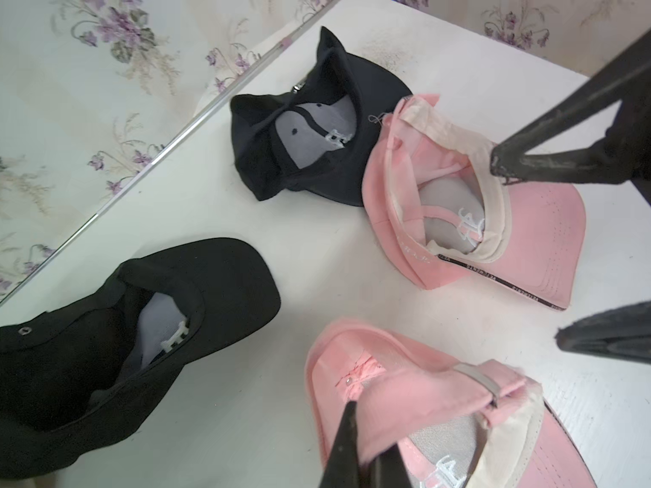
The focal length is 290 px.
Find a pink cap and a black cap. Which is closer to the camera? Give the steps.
Pink cap: pixel (529, 239), depth ≈ 33.0 cm
Black cap: pixel (304, 143), depth ≈ 39.4 cm
Comparison: 33.0 < 39.4
Closer to the camera: pink cap
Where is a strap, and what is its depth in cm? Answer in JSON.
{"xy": [392, 411], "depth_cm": 7.7}
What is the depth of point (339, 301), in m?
0.333
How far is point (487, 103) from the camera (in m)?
0.417
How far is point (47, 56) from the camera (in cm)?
33.4
